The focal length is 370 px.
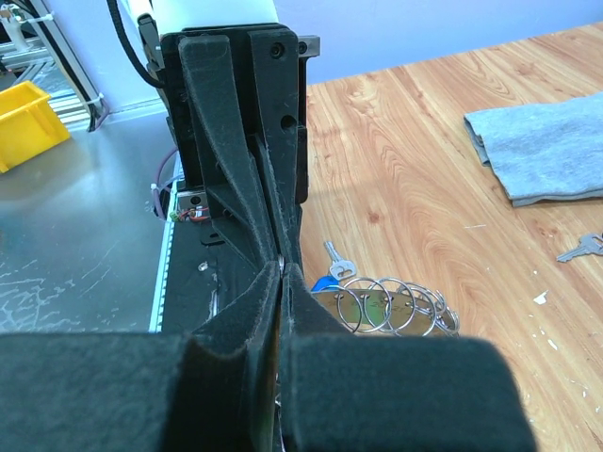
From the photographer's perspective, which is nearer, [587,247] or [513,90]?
[587,247]

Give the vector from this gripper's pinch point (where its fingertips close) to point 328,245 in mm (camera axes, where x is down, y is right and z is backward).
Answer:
(4, 38, -245)

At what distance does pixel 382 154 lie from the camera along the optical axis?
484mm

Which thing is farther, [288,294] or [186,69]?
[186,69]

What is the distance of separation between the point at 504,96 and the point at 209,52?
51.8cm

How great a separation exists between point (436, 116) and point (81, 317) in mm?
514

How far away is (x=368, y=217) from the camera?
41.2 cm

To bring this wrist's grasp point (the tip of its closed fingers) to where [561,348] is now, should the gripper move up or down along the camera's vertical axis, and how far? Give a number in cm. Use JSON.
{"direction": "down", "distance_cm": 7.9}

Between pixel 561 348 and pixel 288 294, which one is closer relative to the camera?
pixel 288 294

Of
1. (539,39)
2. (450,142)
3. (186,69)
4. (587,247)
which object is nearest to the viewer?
(186,69)

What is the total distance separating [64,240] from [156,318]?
0.201 metres

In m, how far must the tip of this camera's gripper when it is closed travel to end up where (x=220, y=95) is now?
0.082

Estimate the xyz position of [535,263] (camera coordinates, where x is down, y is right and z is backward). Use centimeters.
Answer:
(3.7, 22.2, -33.9)

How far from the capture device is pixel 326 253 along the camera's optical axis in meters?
0.386

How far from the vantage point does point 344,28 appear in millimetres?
642

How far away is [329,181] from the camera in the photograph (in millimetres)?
465

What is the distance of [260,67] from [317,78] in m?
0.575

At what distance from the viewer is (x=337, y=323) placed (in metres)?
0.087

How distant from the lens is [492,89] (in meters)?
0.548

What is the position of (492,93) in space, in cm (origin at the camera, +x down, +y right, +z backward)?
(-19.4, 28.9, -54.2)

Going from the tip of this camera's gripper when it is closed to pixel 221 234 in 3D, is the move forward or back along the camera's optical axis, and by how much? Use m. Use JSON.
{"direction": "forward", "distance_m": 0.056}

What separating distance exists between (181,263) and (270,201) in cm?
27.3

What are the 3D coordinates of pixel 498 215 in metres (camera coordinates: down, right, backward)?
(-0.009, 0.211, -0.385)

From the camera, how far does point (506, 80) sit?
1.838ft

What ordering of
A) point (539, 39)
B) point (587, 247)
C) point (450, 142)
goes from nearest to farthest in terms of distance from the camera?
point (587, 247)
point (450, 142)
point (539, 39)

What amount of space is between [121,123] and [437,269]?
1.942 feet

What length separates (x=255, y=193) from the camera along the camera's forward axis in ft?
0.534
